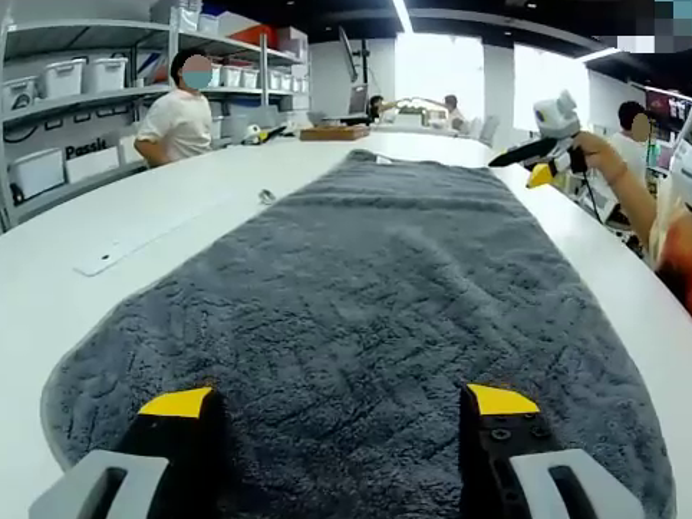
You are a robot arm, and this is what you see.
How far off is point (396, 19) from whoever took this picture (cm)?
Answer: 423.9cm
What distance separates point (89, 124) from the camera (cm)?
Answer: 168.5cm
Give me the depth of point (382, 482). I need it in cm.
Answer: 8.3cm
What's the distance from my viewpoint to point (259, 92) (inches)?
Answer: 124.5in
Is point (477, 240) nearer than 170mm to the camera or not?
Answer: no
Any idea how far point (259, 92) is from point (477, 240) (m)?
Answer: 3.708m
